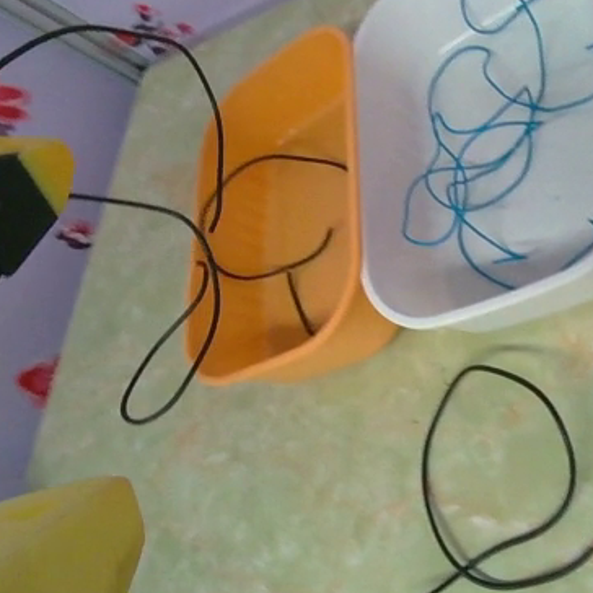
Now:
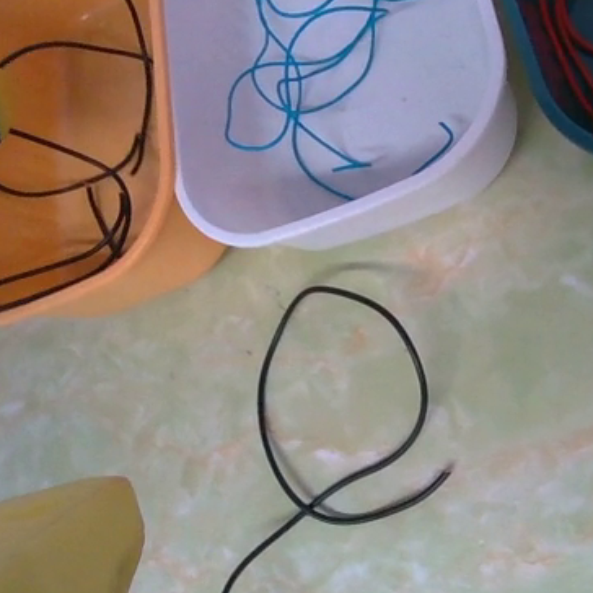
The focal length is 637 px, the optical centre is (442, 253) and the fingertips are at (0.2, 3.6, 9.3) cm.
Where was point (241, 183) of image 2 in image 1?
[415, 272]
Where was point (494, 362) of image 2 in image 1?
out of view
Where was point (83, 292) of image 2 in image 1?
[284, 361]
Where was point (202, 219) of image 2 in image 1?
[382, 302]
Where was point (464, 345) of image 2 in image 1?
out of view
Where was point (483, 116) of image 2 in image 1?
out of view
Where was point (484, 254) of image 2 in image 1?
out of view
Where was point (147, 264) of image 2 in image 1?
[335, 339]
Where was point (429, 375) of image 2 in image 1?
[577, 453]
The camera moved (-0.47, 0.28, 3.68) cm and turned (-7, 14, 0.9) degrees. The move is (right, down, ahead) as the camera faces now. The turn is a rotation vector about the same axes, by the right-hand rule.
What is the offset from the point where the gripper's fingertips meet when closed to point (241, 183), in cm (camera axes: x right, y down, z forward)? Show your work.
Match in image 1: (415, 272)
Lens distortion: small, but the parallax is too slight for a reliable depth
Estimated depth ≈ 32.8 cm
Right of the camera = (x - centre x) · depth / focal length = (241 - 442) · 32.8 / 637 = -10.3 cm
Down from the camera = (y - centre y) · depth / focal length = (183 - 253) · 32.8 / 637 = -3.6 cm
Offset = (right, down, depth) - fingertips = (-10.3, -3.6, 32.8) - (0.2, 3.6, 9.3) = (-10.5, -7.2, 23.5) cm
If I closed now, would that point be between the fingertips? no
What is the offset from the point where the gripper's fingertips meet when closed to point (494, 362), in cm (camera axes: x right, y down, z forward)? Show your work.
Match in image 1: out of view, so can't triangulate
Estimated depth ≈ 28.6 cm
Right of the camera = (x - centre x) · depth / focal length = (494 - 442) · 28.6 / 637 = 2.3 cm
Down from the camera = (y - centre y) · depth / focal length = (362 - 253) · 28.6 / 637 = 4.9 cm
Offset = (right, down, depth) - fingertips = (2.3, 4.9, 28.6) - (0.2, 3.6, 9.3) = (2.1, 1.3, 19.3) cm
If I closed now, would that point be between the fingertips? no
